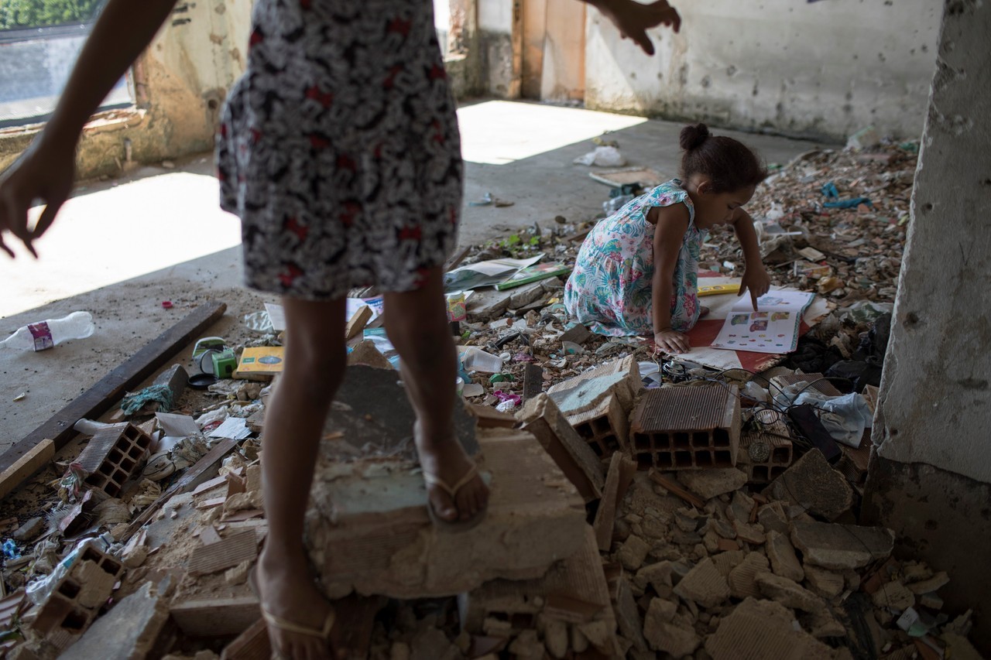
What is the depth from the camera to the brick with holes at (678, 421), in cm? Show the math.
Edges: (629, 427), (741, 427)
Real span across the line of sight: about 35.1 cm
Span in pixels = 741 - 629 = 112 px
Focal length: about 760 px
Depth = focal length * real span / span in pixels = 760 * 35.1 / 112 = 238.2 cm
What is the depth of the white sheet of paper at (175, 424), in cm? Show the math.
Edges: (158, 424), (198, 427)
Real span across the line of sight: about 17.1 cm
Span in pixels = sqrt((198 - 158)^2 + (427 - 424)^2) = 40 px
Depth = focal length * real span / span in pixels = 760 * 17.1 / 40 = 324.9 cm
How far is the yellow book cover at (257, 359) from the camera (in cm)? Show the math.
Edges: (238, 363), (283, 363)
Real span across the line of sight: about 22.0 cm
Span in pixels = 283 - 238 = 45 px
Depth = focal length * real span / span in pixels = 760 * 22.0 / 45 = 371.6 cm
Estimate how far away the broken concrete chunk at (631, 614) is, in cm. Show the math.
Edges: (619, 576), (640, 652)
Real span across the line of sight: about 20.5 cm
Span in pixels = sqrt((640 - 619)^2 + (652 - 576)^2) = 79 px
Depth = focal length * real span / span in pixels = 760 * 20.5 / 79 = 197.2 cm
